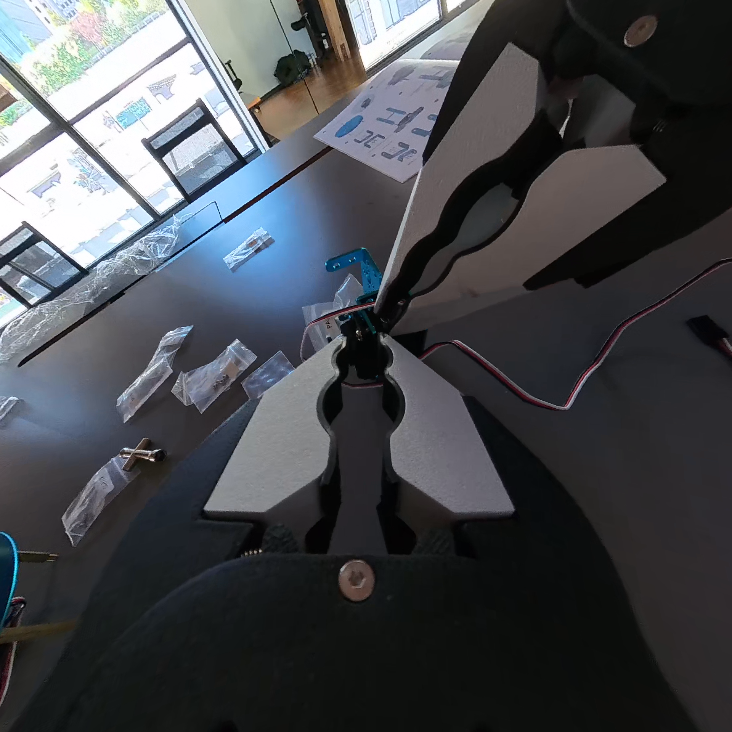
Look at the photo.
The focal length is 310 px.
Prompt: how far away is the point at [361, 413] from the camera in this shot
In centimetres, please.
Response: 19.3 cm, roughly.

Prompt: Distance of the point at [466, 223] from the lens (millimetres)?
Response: Maybe 200 mm.

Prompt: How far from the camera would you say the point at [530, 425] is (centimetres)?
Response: Close to 15.3 cm.

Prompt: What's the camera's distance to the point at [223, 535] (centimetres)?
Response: Its depth is about 6.0 cm.

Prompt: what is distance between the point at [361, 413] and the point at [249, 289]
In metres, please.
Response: Straight line: 0.209 m.

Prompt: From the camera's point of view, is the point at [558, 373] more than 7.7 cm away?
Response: Yep

